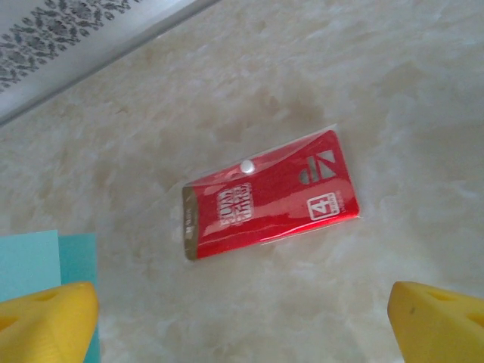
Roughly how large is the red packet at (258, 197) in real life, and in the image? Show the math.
Actual size ≈ 16.1 cm
Edges: (183, 220), (348, 171)
Size in the image = √((348 − 183)² + (220 − 171)²) = 172 px
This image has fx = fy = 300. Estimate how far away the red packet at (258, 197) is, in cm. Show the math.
Depth = focal length × actual size ÷ size in the image = 300 × 16.1 ÷ 172 = 28.1 cm
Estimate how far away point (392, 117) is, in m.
0.237
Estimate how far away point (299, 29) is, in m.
0.317
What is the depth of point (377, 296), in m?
0.202
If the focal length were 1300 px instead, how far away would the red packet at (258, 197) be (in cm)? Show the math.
Depth = focal length × actual size ÷ size in the image = 1300 × 16.1 ÷ 172 = 121.7 cm
